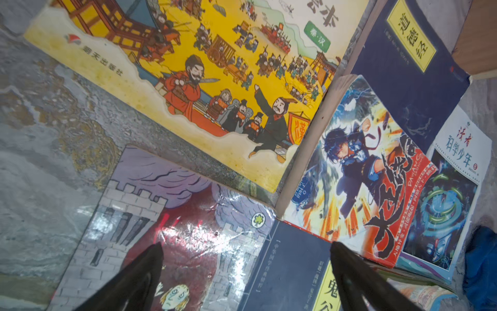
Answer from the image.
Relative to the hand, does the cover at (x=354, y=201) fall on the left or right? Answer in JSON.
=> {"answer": "right"}
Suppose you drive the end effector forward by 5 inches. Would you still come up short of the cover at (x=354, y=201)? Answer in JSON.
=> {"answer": false}
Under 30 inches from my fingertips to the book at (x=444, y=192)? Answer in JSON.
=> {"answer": true}
